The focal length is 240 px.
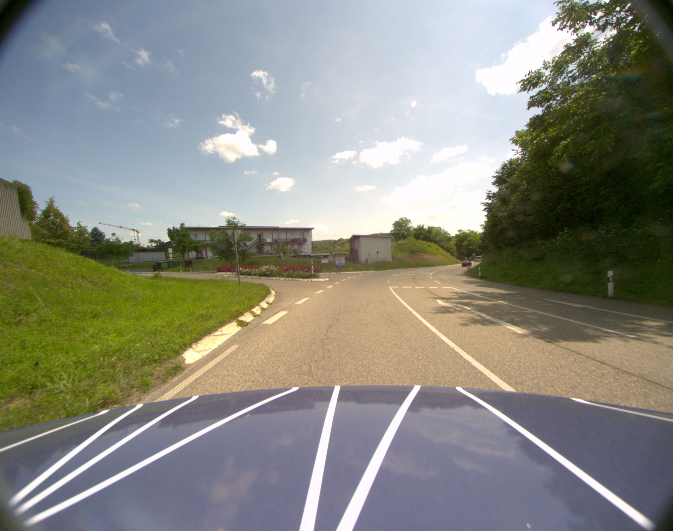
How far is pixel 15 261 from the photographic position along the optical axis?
6241 mm

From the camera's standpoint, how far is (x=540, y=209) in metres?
15.9

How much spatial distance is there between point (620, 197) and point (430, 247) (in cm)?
6719

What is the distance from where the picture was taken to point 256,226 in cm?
5510

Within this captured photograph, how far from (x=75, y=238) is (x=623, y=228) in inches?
1825

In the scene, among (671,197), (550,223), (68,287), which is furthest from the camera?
(550,223)

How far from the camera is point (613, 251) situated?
1116cm

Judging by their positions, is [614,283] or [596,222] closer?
[614,283]

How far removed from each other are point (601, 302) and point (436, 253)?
68.1m

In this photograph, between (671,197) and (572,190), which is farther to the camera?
(572,190)

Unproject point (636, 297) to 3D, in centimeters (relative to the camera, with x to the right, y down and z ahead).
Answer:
(1136, 110, 900)

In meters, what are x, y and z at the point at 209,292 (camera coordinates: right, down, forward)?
(-6.38, 1.21, 11.75)

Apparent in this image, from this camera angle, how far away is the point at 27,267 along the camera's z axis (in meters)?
6.35

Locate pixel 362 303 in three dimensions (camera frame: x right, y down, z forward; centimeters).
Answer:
(97, 141, 933)

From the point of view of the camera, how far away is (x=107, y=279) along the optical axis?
28.3ft

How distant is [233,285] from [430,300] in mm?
11421

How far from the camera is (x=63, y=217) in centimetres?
2427

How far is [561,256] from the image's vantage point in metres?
14.4

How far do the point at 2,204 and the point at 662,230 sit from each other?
1139 inches

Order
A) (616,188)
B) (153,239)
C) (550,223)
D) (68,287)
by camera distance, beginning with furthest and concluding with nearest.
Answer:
(153,239) > (550,223) > (616,188) > (68,287)

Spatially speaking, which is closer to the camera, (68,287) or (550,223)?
(68,287)

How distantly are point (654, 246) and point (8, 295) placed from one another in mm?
20439

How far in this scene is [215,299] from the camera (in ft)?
33.8
